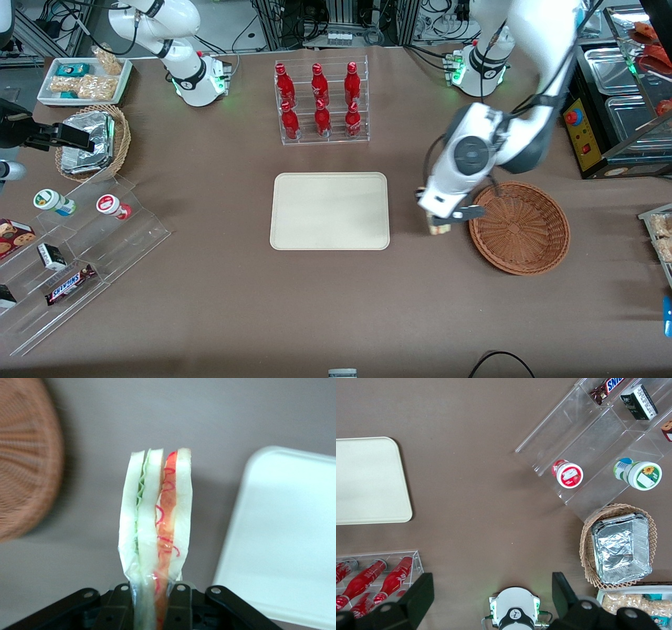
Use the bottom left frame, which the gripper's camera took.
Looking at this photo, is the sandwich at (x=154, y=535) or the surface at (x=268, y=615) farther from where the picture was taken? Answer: surface at (x=268, y=615)
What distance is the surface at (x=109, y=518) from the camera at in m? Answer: 0.324
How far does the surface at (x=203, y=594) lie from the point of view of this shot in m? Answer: 0.119
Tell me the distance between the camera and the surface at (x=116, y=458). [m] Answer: 0.294
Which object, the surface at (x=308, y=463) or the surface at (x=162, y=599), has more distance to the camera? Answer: surface at (x=308, y=463)
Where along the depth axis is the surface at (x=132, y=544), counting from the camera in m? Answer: 0.125
